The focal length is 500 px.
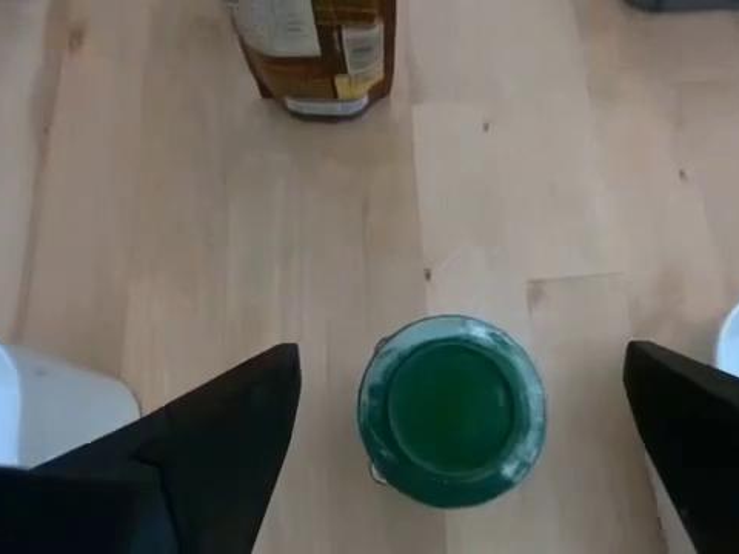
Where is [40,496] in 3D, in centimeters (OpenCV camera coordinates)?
(-2.9, 1.9, 4.6)

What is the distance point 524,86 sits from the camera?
256 mm

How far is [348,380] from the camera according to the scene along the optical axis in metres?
0.22

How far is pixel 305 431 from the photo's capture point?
0.719ft

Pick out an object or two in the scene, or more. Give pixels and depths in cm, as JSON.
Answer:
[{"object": "lid", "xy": [451, 408], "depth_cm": 11.5}]

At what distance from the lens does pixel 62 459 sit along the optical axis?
0.06 metres

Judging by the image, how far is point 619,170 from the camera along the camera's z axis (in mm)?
239

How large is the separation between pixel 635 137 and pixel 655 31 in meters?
0.07

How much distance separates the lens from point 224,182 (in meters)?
0.26

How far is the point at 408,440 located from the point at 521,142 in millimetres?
184

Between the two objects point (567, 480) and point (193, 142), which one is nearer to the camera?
point (567, 480)

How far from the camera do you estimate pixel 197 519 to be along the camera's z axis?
2.77 inches

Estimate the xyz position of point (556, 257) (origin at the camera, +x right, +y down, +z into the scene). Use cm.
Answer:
(8.9, -0.9, 23.0)

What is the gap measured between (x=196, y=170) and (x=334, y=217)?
2.97 inches

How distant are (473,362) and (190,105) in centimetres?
22.2

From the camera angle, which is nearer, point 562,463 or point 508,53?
point 562,463

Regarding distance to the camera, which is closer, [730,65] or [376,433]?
[376,433]

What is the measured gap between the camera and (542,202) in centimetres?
23.8
